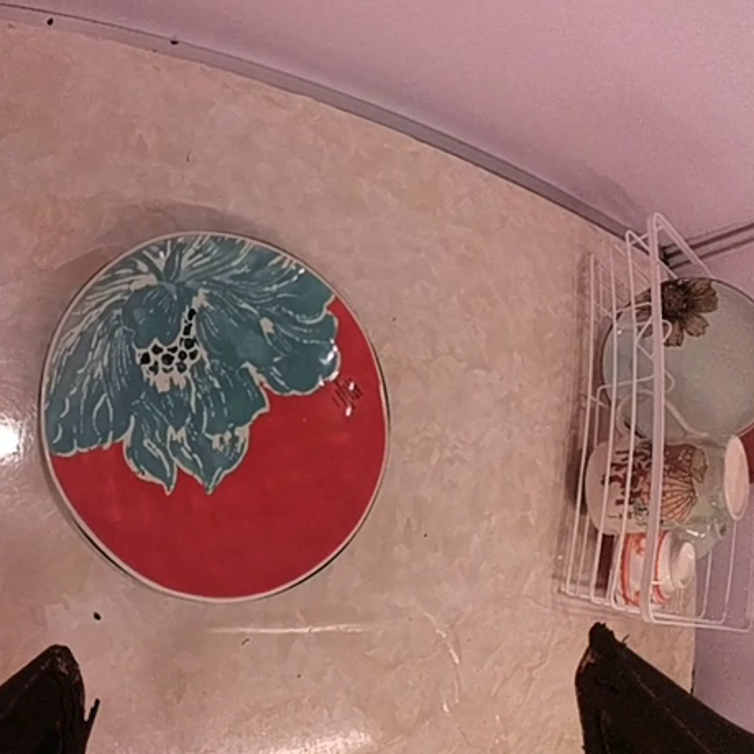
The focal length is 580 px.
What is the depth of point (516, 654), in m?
0.46
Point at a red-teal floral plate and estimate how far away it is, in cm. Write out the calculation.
Location: (212, 399)
Edges: (214, 234), (214, 600)
Apparent size = 600 - 234 = 366 px
Real size ≈ 21.1 cm
Distance from the camera = focal length × real size / apparent size = 580 × 21.1 / 366 = 33.4 cm
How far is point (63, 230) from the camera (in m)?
0.32
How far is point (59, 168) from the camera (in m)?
0.33
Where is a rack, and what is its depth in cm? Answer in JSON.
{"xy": [717, 600], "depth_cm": 67.1}
